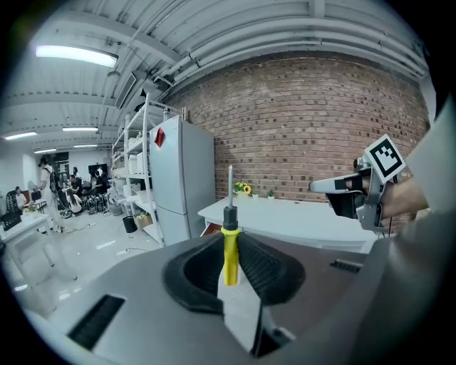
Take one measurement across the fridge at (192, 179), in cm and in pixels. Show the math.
Actual size ≈ 69.5 cm
Endpoints: (152, 180), (215, 179)
Size in the image = √((215 − 152)² + (180 − 179)²) = 63 px
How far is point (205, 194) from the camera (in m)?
1.156
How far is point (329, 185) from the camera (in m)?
0.170
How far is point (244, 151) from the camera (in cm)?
116.4
